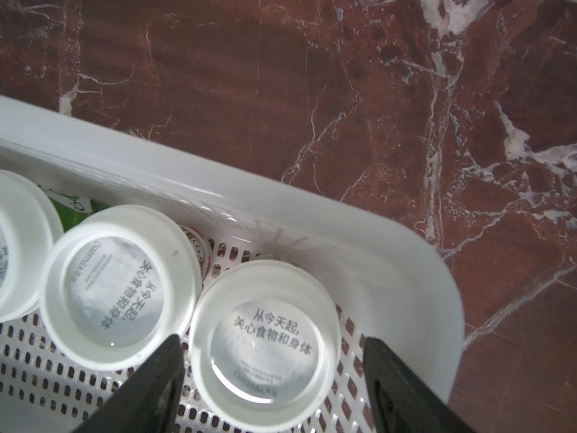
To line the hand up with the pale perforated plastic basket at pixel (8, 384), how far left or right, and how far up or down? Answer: Left: 8.7 in / down: 4.8 in.
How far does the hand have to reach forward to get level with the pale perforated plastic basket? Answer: About 2.2 in.
